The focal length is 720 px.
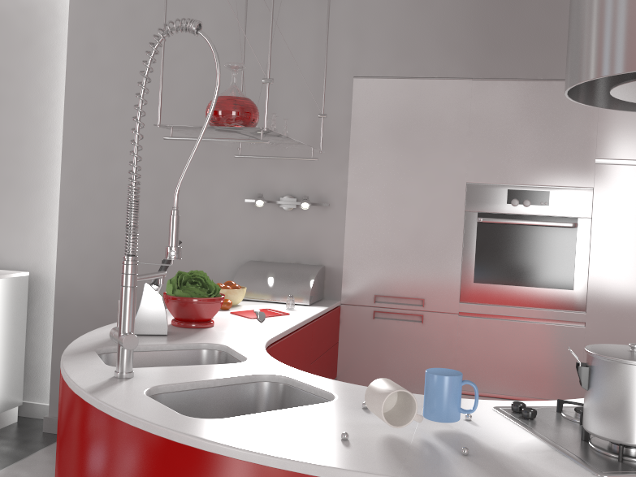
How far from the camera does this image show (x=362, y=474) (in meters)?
1.27

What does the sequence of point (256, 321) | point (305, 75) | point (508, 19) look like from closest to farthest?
point (256, 321)
point (508, 19)
point (305, 75)

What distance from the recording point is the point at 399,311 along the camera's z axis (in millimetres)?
3653

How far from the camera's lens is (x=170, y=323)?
2.74 m

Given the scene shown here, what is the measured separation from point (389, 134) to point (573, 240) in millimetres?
1037

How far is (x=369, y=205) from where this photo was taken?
367 centimetres

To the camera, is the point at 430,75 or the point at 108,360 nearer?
the point at 108,360

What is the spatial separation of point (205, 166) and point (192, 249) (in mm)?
457

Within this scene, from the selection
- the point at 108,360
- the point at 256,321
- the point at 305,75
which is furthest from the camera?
the point at 305,75

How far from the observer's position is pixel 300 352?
296cm

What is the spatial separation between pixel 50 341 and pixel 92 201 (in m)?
0.95

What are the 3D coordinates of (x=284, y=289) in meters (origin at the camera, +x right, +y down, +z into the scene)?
(-0.16, 0.25, 3.48)

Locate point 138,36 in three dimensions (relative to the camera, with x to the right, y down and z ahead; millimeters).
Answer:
(-986, -1112, 3949)

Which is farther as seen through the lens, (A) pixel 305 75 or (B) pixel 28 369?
(B) pixel 28 369

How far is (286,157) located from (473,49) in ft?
3.52

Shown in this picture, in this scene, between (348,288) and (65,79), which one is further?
(65,79)

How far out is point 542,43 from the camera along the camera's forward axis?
346 cm

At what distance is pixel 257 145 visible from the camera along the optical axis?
3.38 metres

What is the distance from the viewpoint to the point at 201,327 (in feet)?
8.71

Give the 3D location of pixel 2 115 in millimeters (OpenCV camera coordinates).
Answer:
(-1918, -747, 4394)

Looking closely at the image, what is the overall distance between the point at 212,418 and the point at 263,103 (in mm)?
2238

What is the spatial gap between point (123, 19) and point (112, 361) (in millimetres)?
2382

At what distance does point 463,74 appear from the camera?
3552 mm
